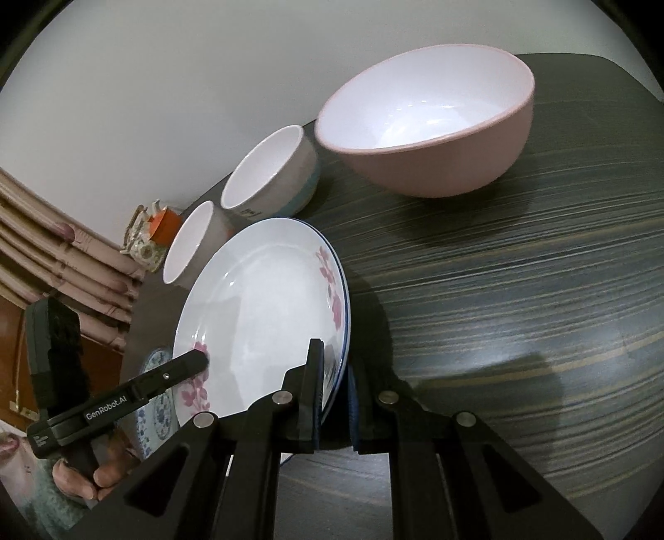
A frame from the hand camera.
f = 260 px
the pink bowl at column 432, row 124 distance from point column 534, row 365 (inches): 7.2
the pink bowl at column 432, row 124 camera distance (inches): 6.6
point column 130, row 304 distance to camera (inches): 31.7
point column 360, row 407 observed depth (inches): 2.9
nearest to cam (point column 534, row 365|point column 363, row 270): point column 534, row 365
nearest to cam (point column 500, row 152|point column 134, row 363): point column 500, row 152
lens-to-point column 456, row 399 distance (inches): 4.4
